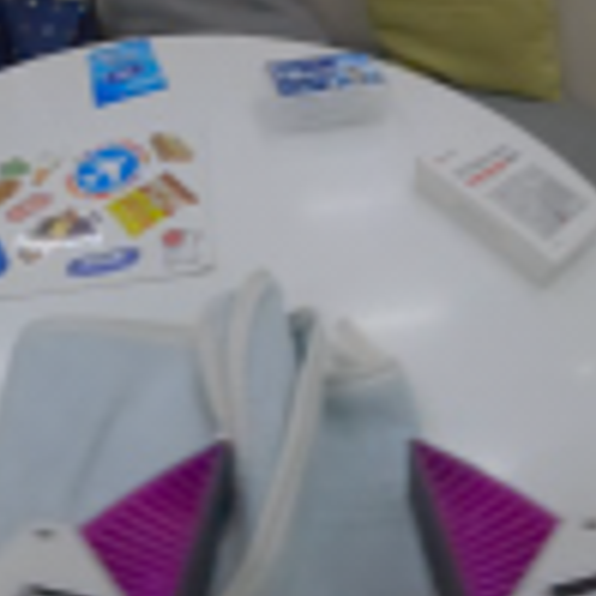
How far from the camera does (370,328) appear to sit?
0.926ft

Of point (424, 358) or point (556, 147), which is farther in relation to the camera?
point (556, 147)

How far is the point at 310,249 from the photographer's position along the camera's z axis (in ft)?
1.043

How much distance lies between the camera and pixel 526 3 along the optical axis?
827mm

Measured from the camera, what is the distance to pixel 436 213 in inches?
13.30

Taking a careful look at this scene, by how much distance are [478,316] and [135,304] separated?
0.639 feet

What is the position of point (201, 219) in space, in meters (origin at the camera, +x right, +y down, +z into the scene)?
(-0.063, -0.050, 0.334)

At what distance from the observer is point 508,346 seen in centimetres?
27.3

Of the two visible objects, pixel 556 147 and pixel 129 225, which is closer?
pixel 129 225

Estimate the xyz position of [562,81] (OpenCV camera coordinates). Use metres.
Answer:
(0.570, -0.457, 0.960)

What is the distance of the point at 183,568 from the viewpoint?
0.323 ft

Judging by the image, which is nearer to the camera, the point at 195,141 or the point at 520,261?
the point at 520,261

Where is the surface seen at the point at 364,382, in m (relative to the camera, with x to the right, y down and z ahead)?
(0.030, 0.038, 0.236)

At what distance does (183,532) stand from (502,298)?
239mm

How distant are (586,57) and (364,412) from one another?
40.45 inches

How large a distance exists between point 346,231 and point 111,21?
89.9 cm

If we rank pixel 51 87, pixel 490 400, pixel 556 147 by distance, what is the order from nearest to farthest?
pixel 490 400
pixel 51 87
pixel 556 147

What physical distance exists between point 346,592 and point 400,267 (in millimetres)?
190

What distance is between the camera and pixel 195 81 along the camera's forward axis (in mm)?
448

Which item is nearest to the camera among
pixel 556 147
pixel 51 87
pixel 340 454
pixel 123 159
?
pixel 340 454

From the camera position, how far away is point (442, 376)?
0.263m

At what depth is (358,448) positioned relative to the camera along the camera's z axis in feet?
0.720

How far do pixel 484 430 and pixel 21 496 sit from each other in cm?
21.9
